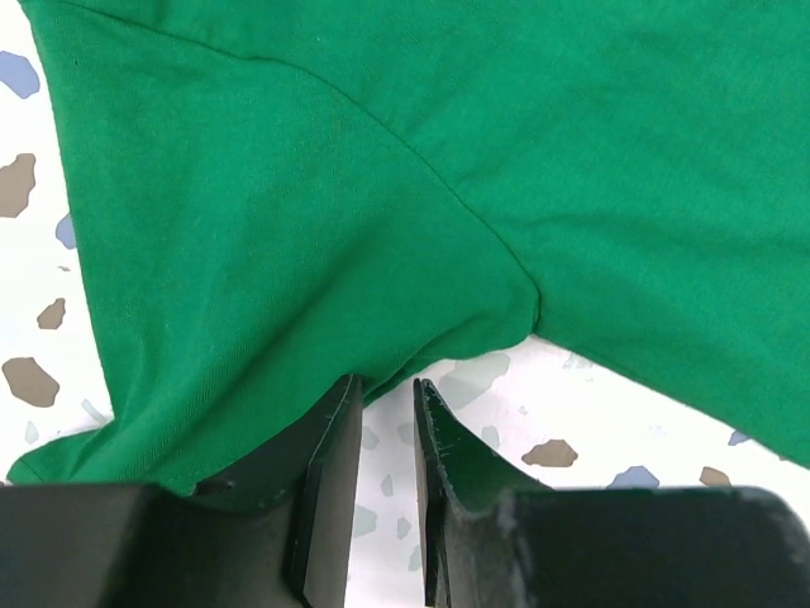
Report the depth value at the bright green soft-fabric t-shirt seen at <322, 190>. (in cm)

~14.5 centimeters

From the jaws, how far left or right is the bright green soft-fabric t-shirt seen at <322, 190>, in cm?

left 1.8 centimeters

